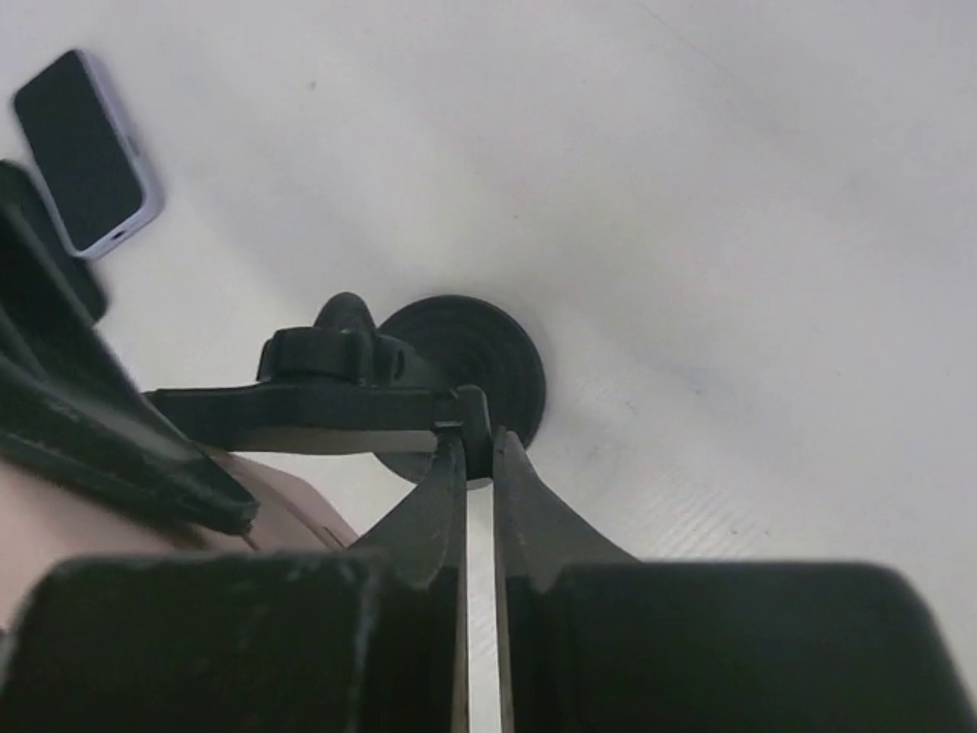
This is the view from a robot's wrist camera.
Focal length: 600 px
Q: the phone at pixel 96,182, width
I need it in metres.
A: Close to 0.075 metres.
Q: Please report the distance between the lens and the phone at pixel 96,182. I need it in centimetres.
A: Maybe 41.4 centimetres.
